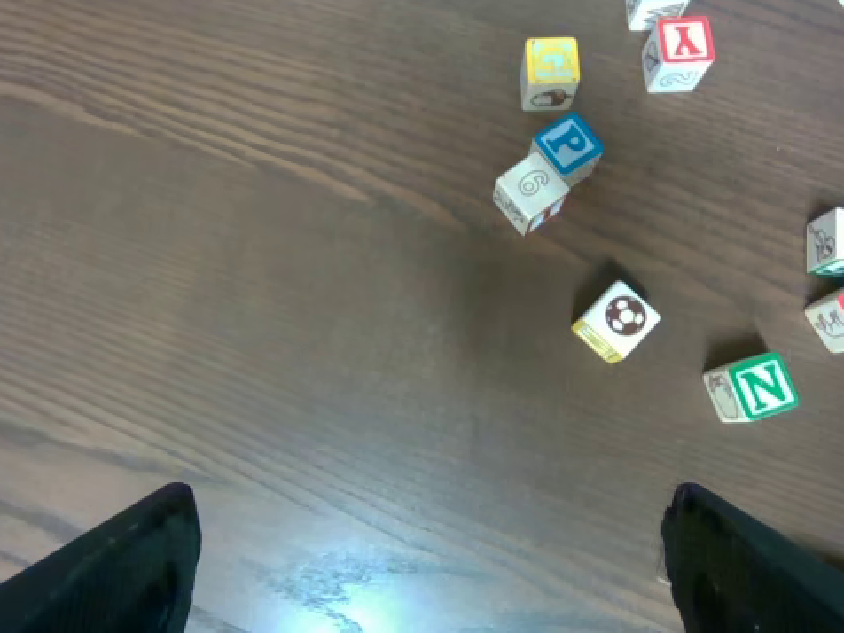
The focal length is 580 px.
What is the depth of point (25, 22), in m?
0.389
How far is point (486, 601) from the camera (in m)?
0.303
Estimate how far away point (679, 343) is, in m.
0.327
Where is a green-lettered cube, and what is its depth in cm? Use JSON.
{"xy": [750, 387], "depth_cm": 29.1}
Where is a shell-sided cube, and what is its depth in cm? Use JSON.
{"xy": [550, 64], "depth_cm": 33.2}
